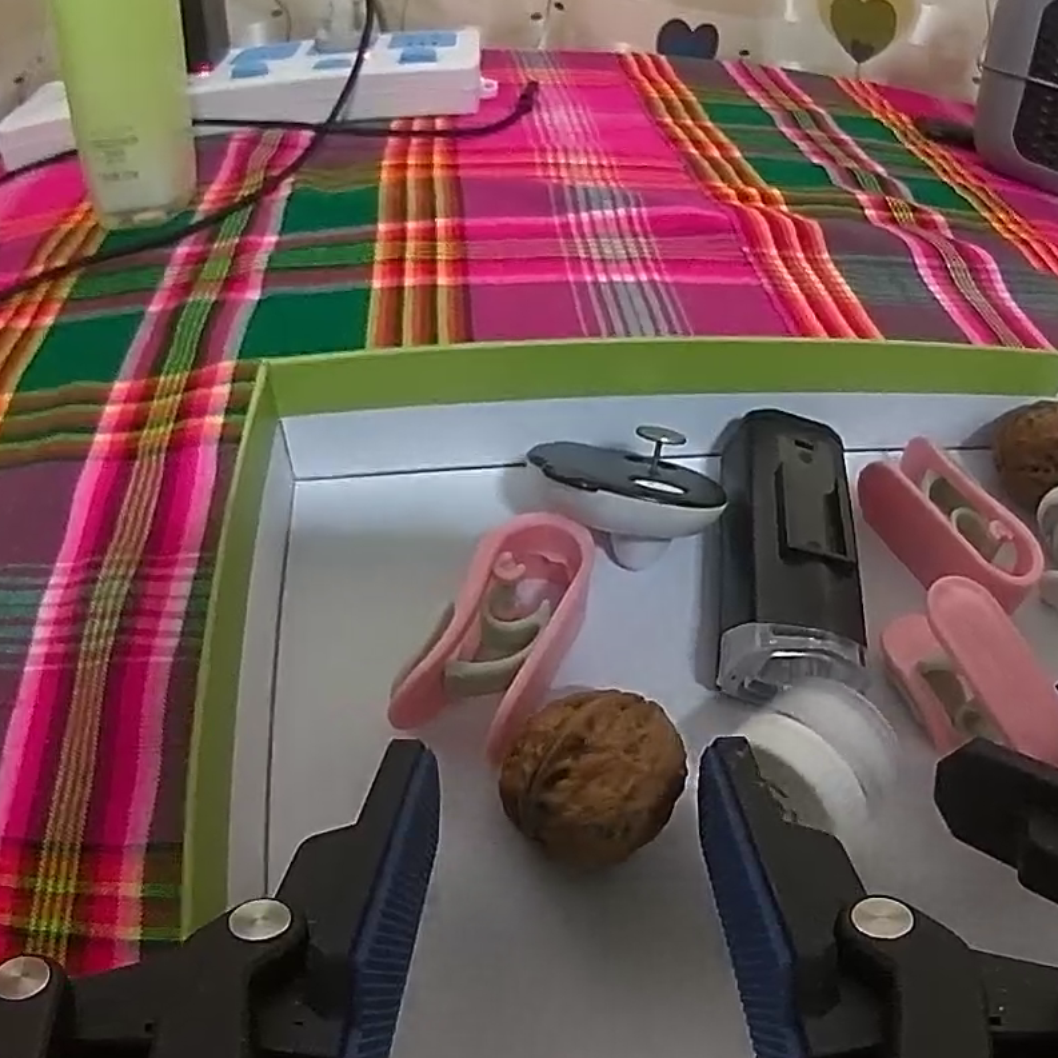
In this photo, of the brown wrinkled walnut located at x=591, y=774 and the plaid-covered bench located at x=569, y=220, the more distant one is the plaid-covered bench.
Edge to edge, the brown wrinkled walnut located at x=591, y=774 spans 0.029 metres.
